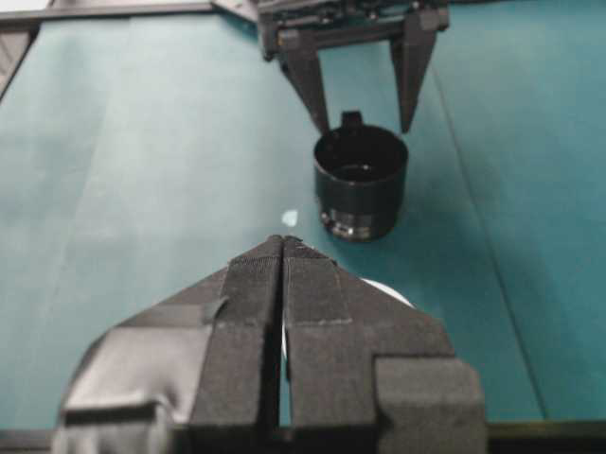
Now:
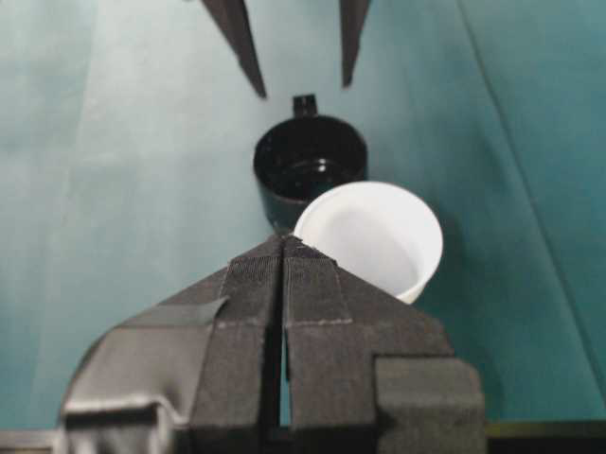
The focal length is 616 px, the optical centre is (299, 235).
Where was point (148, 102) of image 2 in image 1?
[150, 184]
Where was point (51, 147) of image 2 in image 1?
[51, 218]
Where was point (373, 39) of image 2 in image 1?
hidden
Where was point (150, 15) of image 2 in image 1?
[159, 104]
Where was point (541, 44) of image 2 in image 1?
[524, 160]
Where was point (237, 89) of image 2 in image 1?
[237, 178]
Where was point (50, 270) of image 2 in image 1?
[37, 340]
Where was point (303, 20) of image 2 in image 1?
[304, 120]
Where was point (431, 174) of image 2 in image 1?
[419, 272]
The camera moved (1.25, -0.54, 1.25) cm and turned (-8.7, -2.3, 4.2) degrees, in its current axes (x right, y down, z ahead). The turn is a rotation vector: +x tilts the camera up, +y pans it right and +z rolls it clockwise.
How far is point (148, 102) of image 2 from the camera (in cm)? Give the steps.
In image 1: (150, 184)
Lens distortion: small
Without the rotation = (150, 184) rotated by (8.7, 2.3, -4.2) degrees = (166, 99)
Disparity in x = 166 - 148 = 18 px
Pixels from centre = 166 - 299 = -133 px
Depth = (focal length × move right - pixels from centre × move ahead) / disparity = (616 × 1.25 - (-133) × 1.25) / 18 = (770 - (-166.25)) / 18 = 936.25 / 18 = 52.0 cm
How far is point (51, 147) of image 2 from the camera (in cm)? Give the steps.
In image 1: (51, 218)
Lens distortion: small
Without the rotation = (51, 218) rotated by (8.7, 2.3, -4.2) degrees = (72, 142)
Disparity in x = 72 - 51 = 21 px
Pixels from centre = 72 - 299 = -227 px
Depth = (focal length × move right - pixels from centre × move ahead) / disparity = (616 × 1.25 - (-227) × 1.25) / 21 = (770 - (-283.75)) / 21 = 1053.75 / 21 = 50.2 cm
